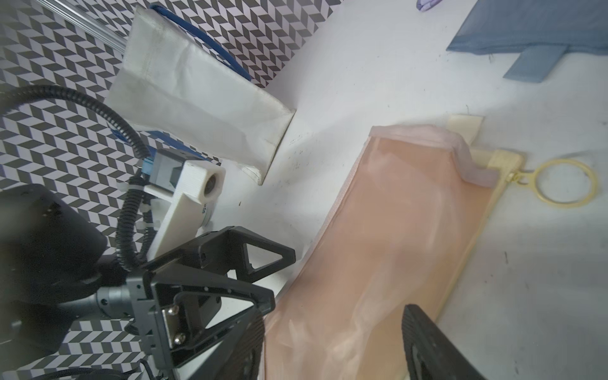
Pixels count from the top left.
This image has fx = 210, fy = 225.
To drop the white canvas bag seen at [197, 108] out of the shot soonest, which way should the camera pan, left or right?
right
Turning the picture 90 degrees anticlockwise into portrait, which half would hold the yellow pouch, the bottom or top?
top
